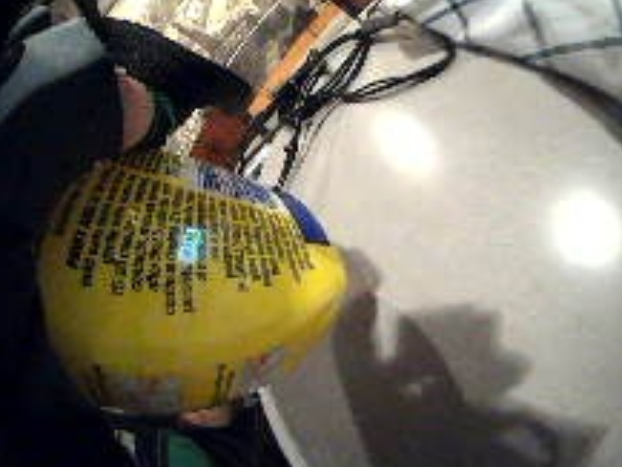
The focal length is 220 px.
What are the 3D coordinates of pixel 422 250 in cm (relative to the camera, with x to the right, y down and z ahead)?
(4.9, 0.9, 8.8)

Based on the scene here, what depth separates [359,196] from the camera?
127 mm

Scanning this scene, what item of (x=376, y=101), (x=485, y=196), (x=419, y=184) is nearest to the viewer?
(x=485, y=196)

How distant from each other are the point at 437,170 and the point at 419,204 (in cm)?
2.0

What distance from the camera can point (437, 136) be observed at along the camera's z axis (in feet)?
0.307

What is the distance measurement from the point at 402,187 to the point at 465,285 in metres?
0.058

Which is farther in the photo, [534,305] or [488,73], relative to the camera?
[488,73]

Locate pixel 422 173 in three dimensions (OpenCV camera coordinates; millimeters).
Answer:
(56, -30, 96)

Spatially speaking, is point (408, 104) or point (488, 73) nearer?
point (488, 73)

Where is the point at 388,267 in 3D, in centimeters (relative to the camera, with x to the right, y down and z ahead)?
(3.7, 1.7, 10.0)

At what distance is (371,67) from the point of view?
15.6cm

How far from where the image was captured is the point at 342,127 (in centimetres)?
16.0

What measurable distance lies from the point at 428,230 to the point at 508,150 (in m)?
0.053

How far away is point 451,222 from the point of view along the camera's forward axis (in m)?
0.080

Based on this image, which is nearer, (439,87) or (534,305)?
(534,305)

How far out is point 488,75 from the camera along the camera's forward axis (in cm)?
7.3

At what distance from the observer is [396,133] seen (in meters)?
0.116

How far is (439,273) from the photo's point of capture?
79mm

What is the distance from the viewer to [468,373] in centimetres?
5.9

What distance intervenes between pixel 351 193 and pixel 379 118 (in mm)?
57

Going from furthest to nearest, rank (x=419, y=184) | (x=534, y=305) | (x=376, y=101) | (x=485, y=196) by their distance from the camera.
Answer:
1. (x=376, y=101)
2. (x=419, y=184)
3. (x=485, y=196)
4. (x=534, y=305)

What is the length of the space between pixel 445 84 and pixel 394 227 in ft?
0.314

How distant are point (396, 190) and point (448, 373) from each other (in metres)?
0.090
